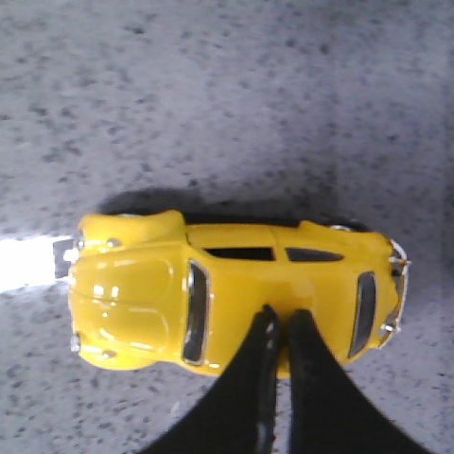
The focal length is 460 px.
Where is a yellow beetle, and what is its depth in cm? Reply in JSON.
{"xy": [169, 288], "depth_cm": 12.2}
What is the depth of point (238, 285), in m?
0.119
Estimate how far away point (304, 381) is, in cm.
8.1
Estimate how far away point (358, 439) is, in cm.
6.5
